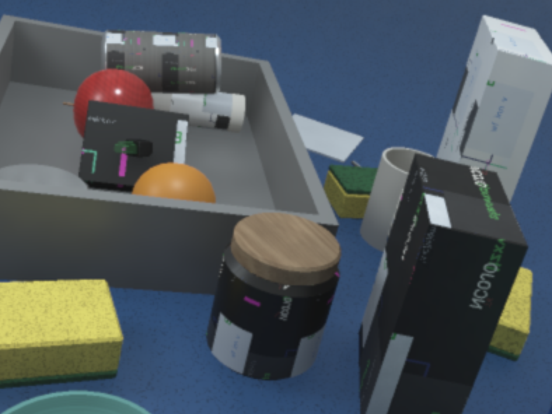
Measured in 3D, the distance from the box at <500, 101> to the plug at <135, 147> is 0.341 m.
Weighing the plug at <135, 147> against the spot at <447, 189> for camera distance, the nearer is the spot at <447, 189>.
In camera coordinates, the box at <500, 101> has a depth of 0.730 m.
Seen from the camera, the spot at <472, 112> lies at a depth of 0.761 m.
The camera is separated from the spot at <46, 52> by 0.917 m.
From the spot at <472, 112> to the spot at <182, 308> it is 0.345 m.
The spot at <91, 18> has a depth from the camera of 1.214 m.
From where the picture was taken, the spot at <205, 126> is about 0.917 m away.
